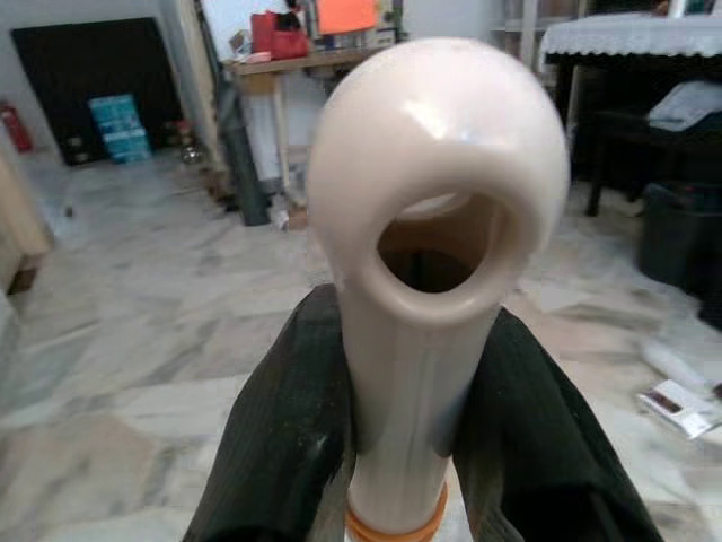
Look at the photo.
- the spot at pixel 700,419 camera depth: 998 millimeters
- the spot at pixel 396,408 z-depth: 69 millimeters
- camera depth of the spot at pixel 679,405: 1026 millimeters
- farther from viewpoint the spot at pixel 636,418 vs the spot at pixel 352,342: the spot at pixel 636,418
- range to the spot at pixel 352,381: 69 millimeters
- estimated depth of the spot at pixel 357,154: 62 millimeters
